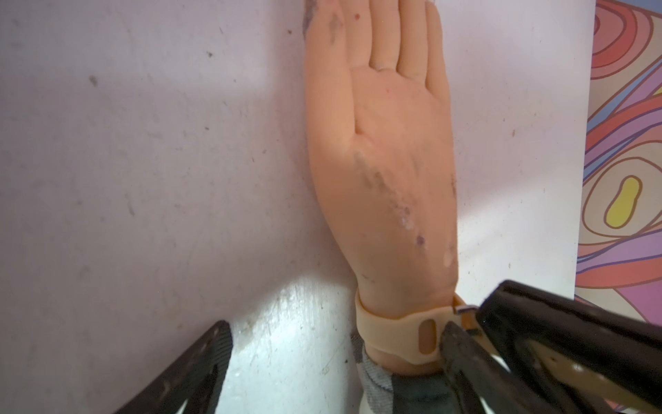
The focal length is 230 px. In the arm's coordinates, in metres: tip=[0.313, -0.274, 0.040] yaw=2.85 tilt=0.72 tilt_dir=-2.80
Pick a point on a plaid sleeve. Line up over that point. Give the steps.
Plaid sleeve: pixel (394, 394)
Going straight down, the gripper lands at: (301, 307)
Offset right in the image ≈ 0.033 m
Offset up in the image ≈ -0.037 m
Image right, in the arm's axes = (cos(yaw), sin(yaw)) = (cos(2.85), sin(2.85)) = (-0.958, 0.287)
Image up, in the arm's axes = (-sin(yaw), cos(yaw)) = (-0.287, -0.958)
Move = offset right × image right + offset up × image up = 0.033 × (-0.958, 0.287) + (-0.037) × (-0.287, -0.958) = (-0.021, 0.045) m
Target = tip + move = (0.313, -0.274) + (-0.021, 0.045) = (0.292, -0.229) m
Distance to move = √((-0.021)² + 0.045²) = 0.050 m
Lined up already (within 0.02 m)? 0.050 ≥ 0.02, so no
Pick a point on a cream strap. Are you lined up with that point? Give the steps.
Cream strap: pixel (391, 335)
Going straight down, the gripper lands at: (301, 307)
Offset right in the image ≈ 0.032 m
Offset up in the image ≈ -0.009 m
Image right, in the arm's axes = (cos(yaw), sin(yaw)) = (cos(2.85), sin(2.85)) = (-0.958, 0.287)
Image up, in the arm's axes = (-sin(yaw), cos(yaw)) = (-0.287, -0.958)
Move = offset right × image right + offset up × image up = 0.032 × (-0.958, 0.287) + (-0.009) × (-0.287, -0.958) = (-0.028, 0.018) m
Target = tip + move = (0.313, -0.274) + (-0.028, 0.018) = (0.285, -0.256) m
Distance to move = √((-0.028)² + 0.018²) = 0.033 m
Lined up (within 0.02 m)? 0.033 ≥ 0.02, so no
